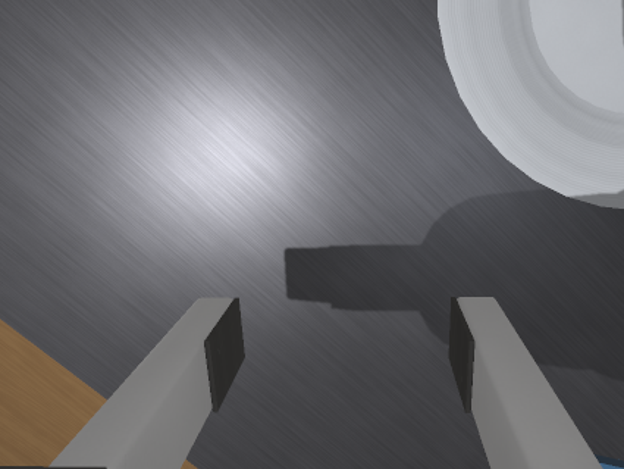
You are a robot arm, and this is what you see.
fingertip closer (point (x=162, y=69) or point (x=84, y=38)) = point (x=162, y=69)
the plate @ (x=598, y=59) left or right of hand = right
the plate ahead of fingertips along the approach axis (mm) = 46
vertical error from the gripper's centerline to the plate, wrist view (mm; use signs: + is down) = -92
